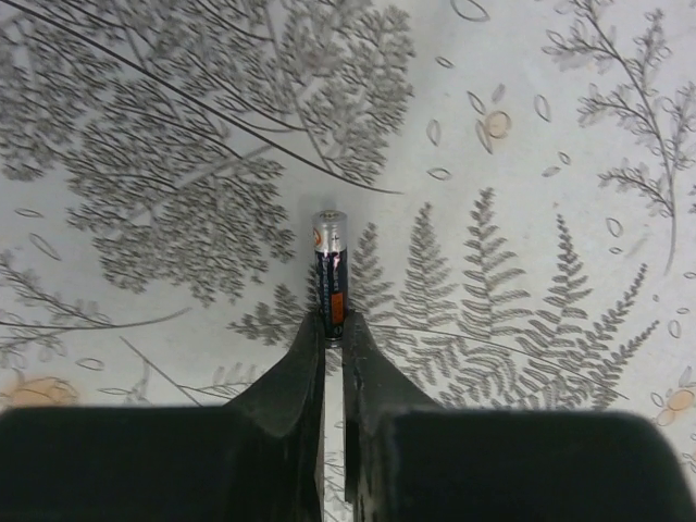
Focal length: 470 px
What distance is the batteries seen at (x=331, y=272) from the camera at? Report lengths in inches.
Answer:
5.4 in
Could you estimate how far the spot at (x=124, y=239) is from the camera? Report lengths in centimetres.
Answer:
12.8 cm
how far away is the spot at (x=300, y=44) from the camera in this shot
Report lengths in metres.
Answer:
0.118 m
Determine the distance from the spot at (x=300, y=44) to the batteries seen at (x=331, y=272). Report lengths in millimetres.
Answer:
61 mm
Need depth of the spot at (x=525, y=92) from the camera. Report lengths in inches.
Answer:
5.3 in
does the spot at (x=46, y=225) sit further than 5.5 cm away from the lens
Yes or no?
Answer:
yes
